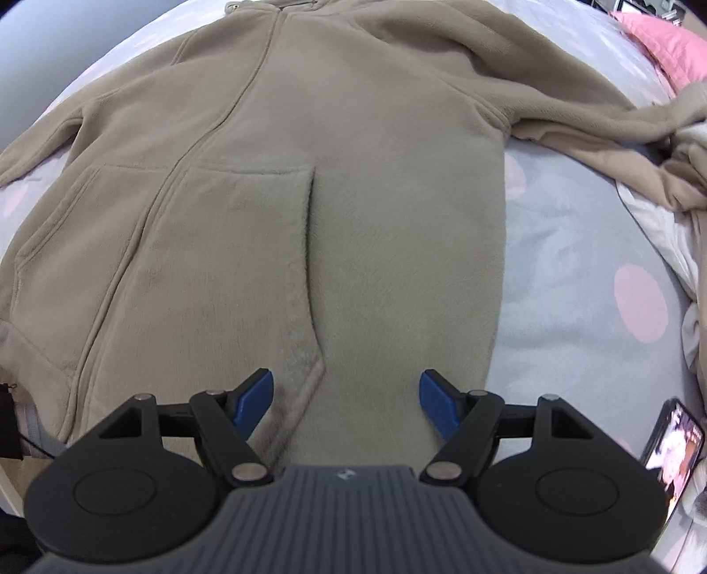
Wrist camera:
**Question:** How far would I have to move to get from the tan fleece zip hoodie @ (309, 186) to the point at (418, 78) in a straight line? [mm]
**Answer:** 152 millimetres

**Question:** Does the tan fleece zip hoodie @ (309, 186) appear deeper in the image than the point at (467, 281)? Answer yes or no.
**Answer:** Yes

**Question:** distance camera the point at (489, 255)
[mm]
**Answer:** 178 millimetres

